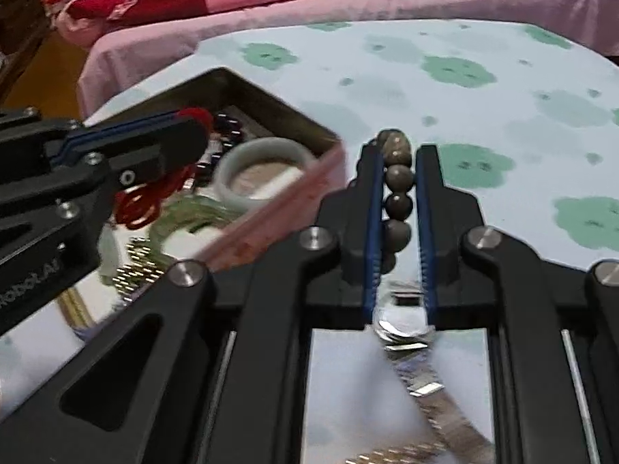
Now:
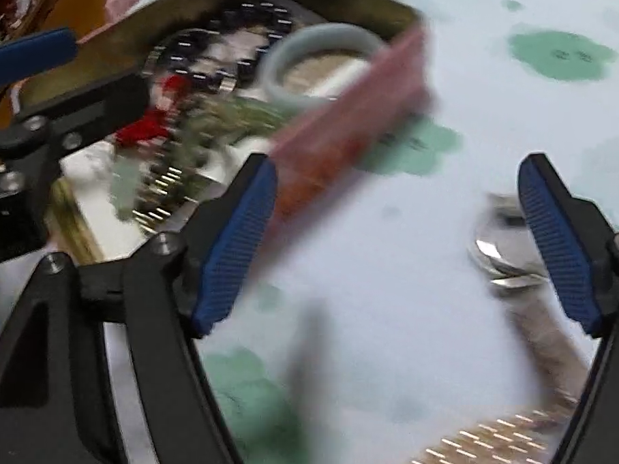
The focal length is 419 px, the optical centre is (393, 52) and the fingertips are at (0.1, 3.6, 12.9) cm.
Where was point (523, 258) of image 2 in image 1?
[411, 329]
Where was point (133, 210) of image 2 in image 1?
[114, 278]
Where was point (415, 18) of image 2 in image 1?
[337, 140]
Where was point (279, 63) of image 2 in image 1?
[229, 168]
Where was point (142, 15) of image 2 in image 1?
[120, 117]
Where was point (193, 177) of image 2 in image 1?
[160, 255]
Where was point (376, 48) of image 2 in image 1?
[308, 160]
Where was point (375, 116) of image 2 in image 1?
[300, 218]
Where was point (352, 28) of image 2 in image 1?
[290, 142]
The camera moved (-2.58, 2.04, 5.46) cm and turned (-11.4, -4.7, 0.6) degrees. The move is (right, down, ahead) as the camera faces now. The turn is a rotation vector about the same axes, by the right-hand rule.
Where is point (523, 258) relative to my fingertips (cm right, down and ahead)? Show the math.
In image 1: (411, 329)
Lens distortion: too large to triangulate
Depth by eye ~ 14.9 cm
Right of the camera ~ 5.3 cm
Down from the camera ~ 8.3 cm
From the fingertips = (right, down, depth) - fingertips = (5.3, 8.3, 14.9) - (0.1, 3.6, 12.9) = (5.2, 4.7, 2.0) cm
Between the fingers? no
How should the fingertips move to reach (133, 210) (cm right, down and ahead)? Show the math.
In image 1: (114, 278)
Lens distortion: too large to triangulate
Depth by eye ~ 16.2 cm
Right of the camera ~ -12.5 cm
Down from the camera ~ 7.6 cm
From the fingertips = (right, down, depth) - fingertips = (-12.5, 7.6, 16.2) - (0.1, 3.6, 12.9) = (-12.6, 4.0, 3.3) cm
Between the fingers? no
